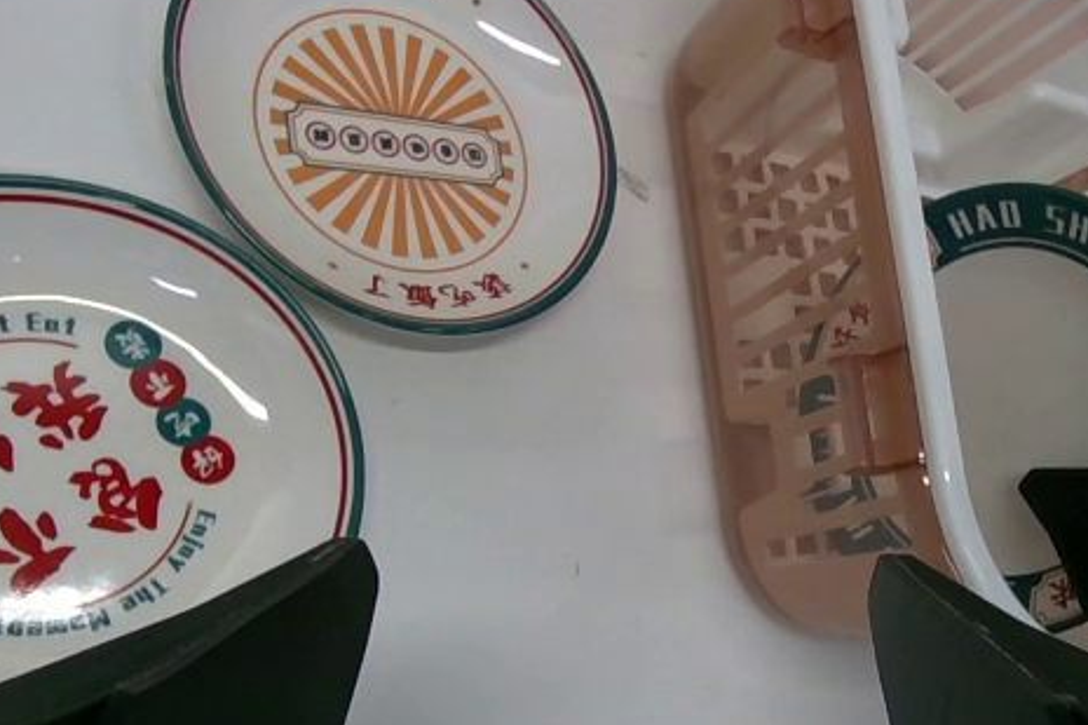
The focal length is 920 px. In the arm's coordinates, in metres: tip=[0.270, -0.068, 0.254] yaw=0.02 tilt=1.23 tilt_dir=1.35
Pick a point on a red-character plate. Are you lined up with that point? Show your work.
Red-character plate: at (130, 418)
Spot straight below the gripper: (278, 648)
Error right in the picture: about -0.061 m
Error up in the picture: about 0.077 m
Picture right, in the arm's axes = (cos(yaw), sin(yaw)) = (cos(0.02), sin(0.02)) = (1.000, 0.020)
Picture up, in the arm's axes = (-sin(yaw), cos(yaw)) = (-0.020, 1.000)
Move = error right * picture right + error up * picture up = -0.061 * (1.000, 0.020) + 0.077 * (-0.020, 1.000) = (-0.063, 0.076) m
Goal = tip + move = (0.270, -0.068) + (-0.063, 0.076) = (0.207, 0.008) m
Distance to move = sqrt((-0.063)^2 + 0.076^2) = 0.099 m
Lined up (within 0.02 m)? 0.099 >= 0.02, so no
